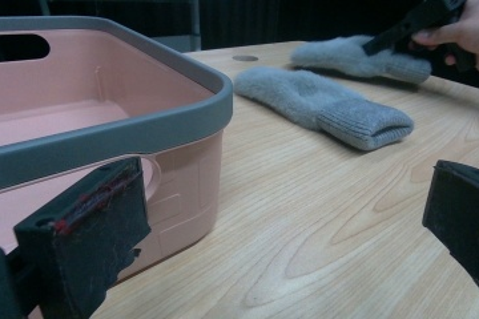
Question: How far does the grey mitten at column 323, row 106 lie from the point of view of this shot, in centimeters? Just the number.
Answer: 30.5

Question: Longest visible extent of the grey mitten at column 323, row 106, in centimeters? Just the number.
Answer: 21.0

